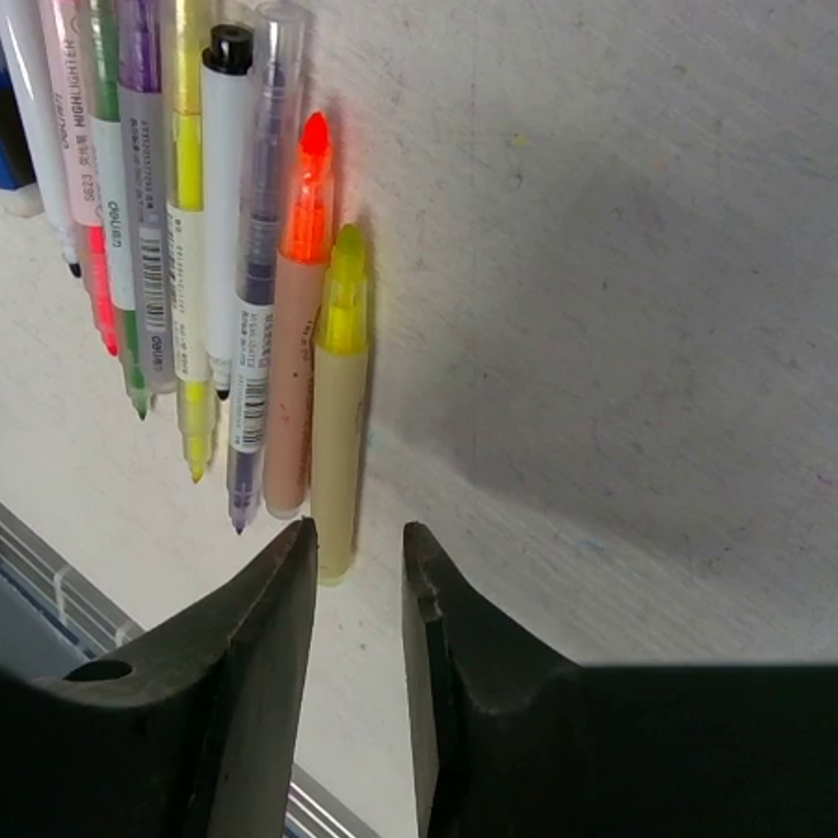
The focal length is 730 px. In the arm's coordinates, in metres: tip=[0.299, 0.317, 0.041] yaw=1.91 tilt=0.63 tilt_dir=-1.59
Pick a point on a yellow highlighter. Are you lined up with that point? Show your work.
Yellow highlighter: pixel (339, 400)
Where the gripper would land if lowered straight down: (424, 472)
Error right in the image ≈ -0.015 m
Error up in the image ≈ 0.019 m
Image right, in the arm's axes = (cos(yaw), sin(yaw)) = (cos(1.91), sin(1.91)) = (-0.333, 0.943)
Image up, in the arm's axes = (-sin(yaw), cos(yaw)) = (-0.943, -0.333)
Move = error right · image right + error up · image up = -0.015 · (-0.333, 0.943) + 0.019 · (-0.943, -0.333) = (-0.013, -0.020) m
Goal = tip + move = (0.299, 0.317) + (-0.013, -0.020) = (0.286, 0.297) m
Length of the move = √((-0.013)² + (-0.020)²) = 0.024 m
Lined up (within 0.02 m)? 0.024 ≥ 0.02, so no
